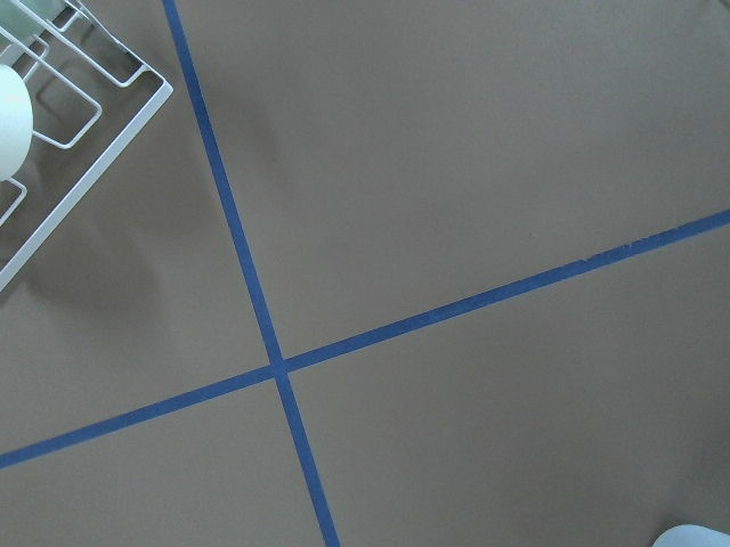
Query: Work out how far point (381, 491) is from the camera's viewpoint. No need to be exact.
Result: 368 mm.
Query: Point (593, 129) is how far from point (619, 116)? No need to be exact.
Result: 21 mm.
Query: what is distance of point (14, 254) to the camera
No need to be exact.
Result: 414 mm.
Query: How far is it from point (381, 491) over to point (21, 341)? No need to be exact.
Result: 294 mm.
Query: How far is point (619, 116) from me, looking through this camera? No need to be exact.
Result: 390 mm.
Query: Compared with point (47, 207), is point (576, 476) closer to the camera? Yes or no?
Result: Yes.
